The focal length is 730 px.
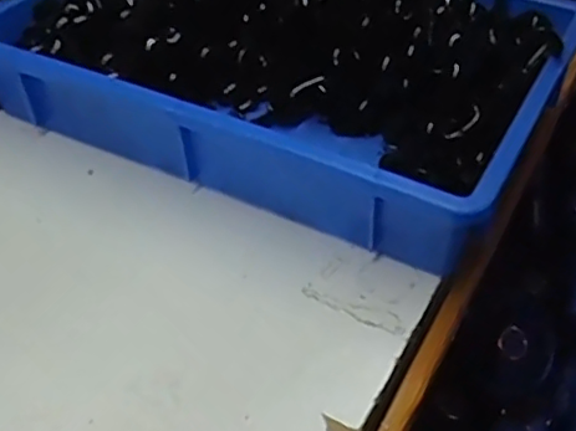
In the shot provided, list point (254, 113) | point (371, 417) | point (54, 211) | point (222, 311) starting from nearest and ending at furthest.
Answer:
1. point (371, 417)
2. point (222, 311)
3. point (54, 211)
4. point (254, 113)

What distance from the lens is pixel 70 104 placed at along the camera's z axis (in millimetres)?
570

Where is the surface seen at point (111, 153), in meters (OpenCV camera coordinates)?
(-0.140, -0.049, 0.591)

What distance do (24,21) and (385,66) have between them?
290 millimetres

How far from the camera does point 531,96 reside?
1.657ft

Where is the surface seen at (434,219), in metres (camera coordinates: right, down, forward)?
(0.089, 0.002, 0.435)

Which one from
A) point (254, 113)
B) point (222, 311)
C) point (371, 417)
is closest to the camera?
point (371, 417)

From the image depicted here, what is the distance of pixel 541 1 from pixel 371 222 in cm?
27.6

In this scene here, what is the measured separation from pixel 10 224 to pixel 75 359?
0.150m

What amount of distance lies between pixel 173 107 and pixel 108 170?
4.19 inches

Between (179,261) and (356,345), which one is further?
(179,261)

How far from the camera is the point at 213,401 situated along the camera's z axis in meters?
0.422

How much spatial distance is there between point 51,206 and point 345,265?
0.229 meters

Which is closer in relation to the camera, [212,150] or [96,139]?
[212,150]

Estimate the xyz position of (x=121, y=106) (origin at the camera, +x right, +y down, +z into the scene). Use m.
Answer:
(-0.118, -0.078, 0.529)

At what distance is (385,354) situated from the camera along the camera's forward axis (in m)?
0.437

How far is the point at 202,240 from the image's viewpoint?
0.513m

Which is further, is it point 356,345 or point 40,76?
point 40,76

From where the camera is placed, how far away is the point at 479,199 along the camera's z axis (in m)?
0.423

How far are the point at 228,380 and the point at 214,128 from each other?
16.5 centimetres

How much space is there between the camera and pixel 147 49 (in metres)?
0.604

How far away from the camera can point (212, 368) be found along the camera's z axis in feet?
1.445

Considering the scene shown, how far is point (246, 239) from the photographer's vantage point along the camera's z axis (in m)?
0.516
